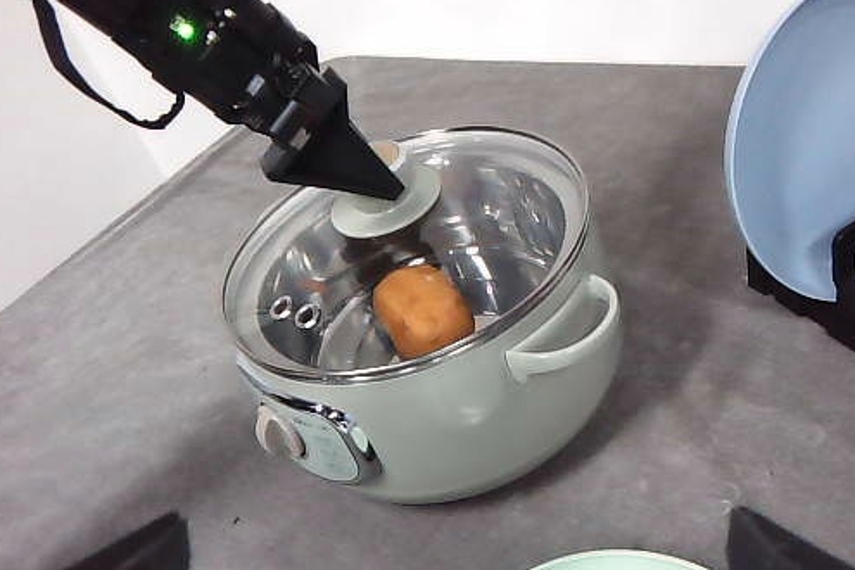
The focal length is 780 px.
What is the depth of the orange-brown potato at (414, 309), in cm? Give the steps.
True size ≈ 5.5 cm
Opposite edges: (383, 326), (456, 289)
Size in pixels = √((456 − 383)² + (326 − 289)²) = 82 px
Depth = focal length × true size ÷ size in pixels = 780 × 5.5 ÷ 82 = 52.3 cm
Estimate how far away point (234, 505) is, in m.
0.561
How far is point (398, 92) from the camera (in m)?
0.967
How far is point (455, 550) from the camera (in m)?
0.482
